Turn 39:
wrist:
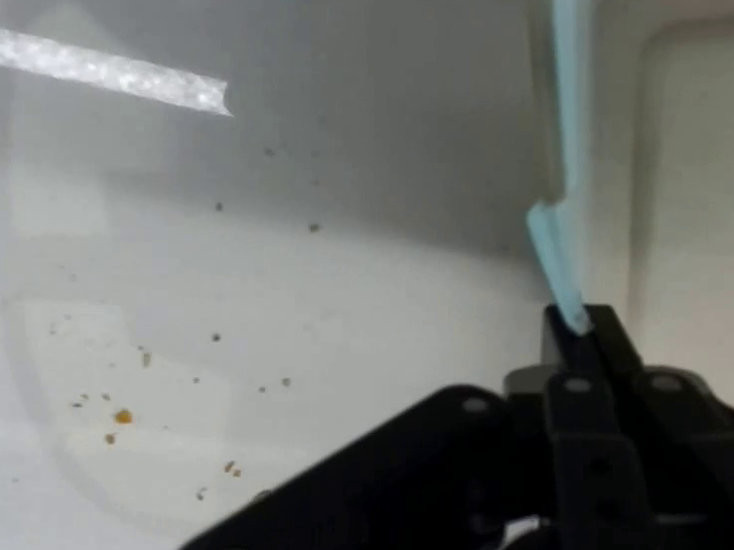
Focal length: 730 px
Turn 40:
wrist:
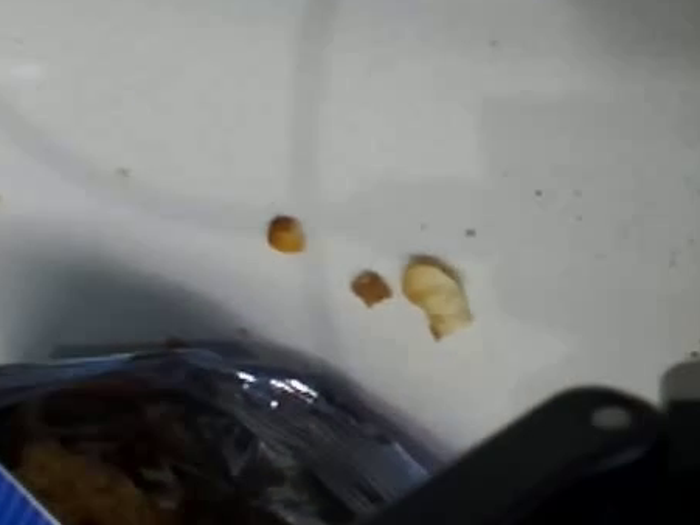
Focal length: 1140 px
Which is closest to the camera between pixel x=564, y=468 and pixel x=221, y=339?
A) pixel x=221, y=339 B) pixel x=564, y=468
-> B
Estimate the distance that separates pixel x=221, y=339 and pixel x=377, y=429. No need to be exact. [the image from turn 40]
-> 4 centimetres
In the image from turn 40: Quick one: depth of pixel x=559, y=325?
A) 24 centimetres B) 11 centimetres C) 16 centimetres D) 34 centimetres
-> A
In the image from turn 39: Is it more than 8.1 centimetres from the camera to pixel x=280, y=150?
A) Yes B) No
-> A
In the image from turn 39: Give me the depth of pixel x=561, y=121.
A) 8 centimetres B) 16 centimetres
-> B
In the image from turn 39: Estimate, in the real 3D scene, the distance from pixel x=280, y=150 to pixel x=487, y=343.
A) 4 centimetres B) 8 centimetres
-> B
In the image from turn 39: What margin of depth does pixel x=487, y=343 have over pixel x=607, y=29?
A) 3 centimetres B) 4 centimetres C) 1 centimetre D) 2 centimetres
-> B
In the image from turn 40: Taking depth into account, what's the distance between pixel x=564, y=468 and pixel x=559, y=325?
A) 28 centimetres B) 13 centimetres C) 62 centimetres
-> B
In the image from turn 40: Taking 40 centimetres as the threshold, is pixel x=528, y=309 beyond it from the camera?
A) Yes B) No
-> B
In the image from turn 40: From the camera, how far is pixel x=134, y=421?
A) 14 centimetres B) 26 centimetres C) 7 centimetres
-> B
